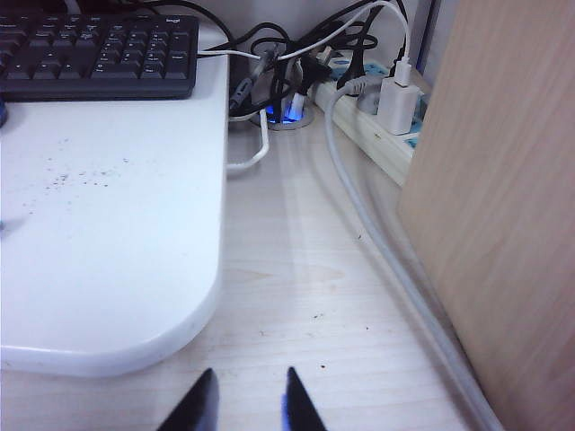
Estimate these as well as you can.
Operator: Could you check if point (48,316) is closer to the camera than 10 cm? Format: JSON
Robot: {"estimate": false}
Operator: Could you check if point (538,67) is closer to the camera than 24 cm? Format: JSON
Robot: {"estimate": true}
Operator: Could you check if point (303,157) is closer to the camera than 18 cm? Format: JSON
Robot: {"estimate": false}
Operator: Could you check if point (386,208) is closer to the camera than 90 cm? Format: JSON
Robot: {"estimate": true}
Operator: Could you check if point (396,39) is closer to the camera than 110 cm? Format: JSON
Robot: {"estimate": true}
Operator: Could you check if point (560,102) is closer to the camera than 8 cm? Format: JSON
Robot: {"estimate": false}
